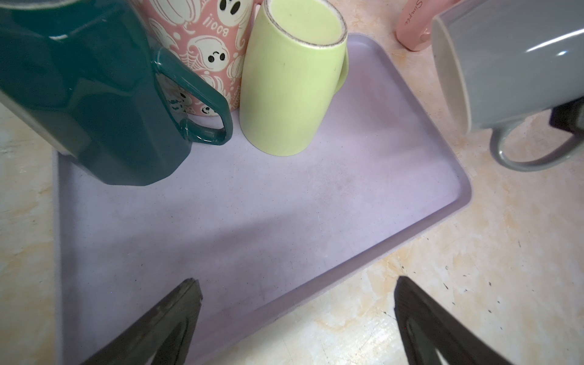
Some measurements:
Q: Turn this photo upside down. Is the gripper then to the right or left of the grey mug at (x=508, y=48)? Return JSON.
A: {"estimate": "right"}
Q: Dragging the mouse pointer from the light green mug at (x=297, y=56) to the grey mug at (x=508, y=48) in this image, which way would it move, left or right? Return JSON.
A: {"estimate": "right"}
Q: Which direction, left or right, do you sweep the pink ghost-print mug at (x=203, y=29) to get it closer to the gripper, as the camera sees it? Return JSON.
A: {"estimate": "right"}
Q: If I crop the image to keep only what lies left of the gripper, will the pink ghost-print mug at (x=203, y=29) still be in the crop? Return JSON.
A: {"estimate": "yes"}
